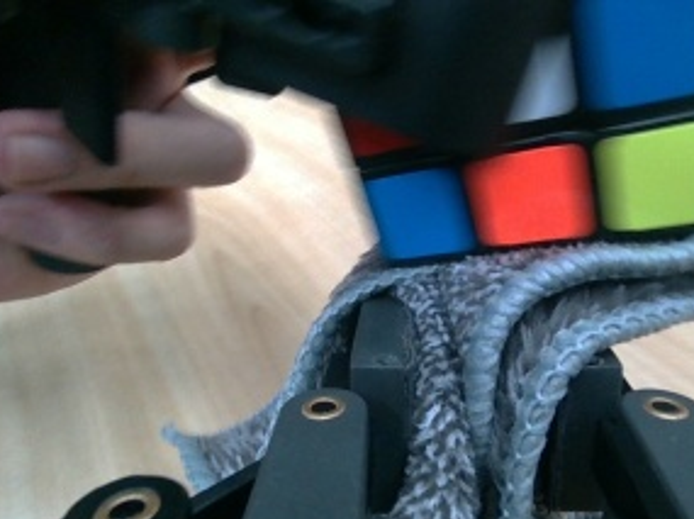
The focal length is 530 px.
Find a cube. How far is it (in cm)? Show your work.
Location: (539, 183)
Edges: (471, 204), (589, 188)
Span in pixels = √((589 − 471)² + (204 − 188)²) = 119 px
Actual span ≈ 1.8 cm
Depth = focal length × actual span ÷ span in pixels = 530 × 1.8 ÷ 119 = 8.0 cm
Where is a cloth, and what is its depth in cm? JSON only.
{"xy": [588, 305], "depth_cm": 7.4}
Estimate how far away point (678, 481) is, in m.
0.06
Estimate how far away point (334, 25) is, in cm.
6.5
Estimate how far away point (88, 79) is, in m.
0.09
